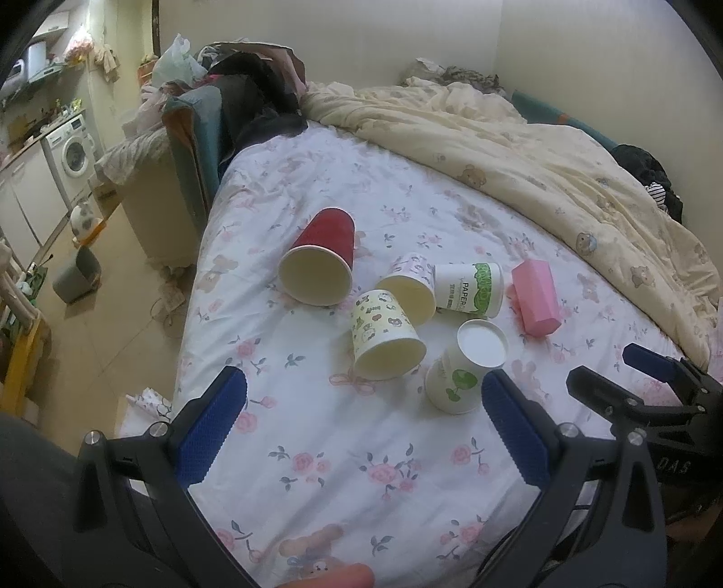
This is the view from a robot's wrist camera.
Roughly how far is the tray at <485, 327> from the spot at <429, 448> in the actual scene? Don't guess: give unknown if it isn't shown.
unknown
Can you tell me which is farther away, the spot at <342, 330> or the spot at <411, 75>?
the spot at <411, 75>
How far is the spot at <354, 164> located from the spot at <426, 335>?
44.0 centimetres
Tell me if the bed at <343, 452> is beyond 40 centimetres from the camera. Don't guess: give unknown if it isn't shown.
nope
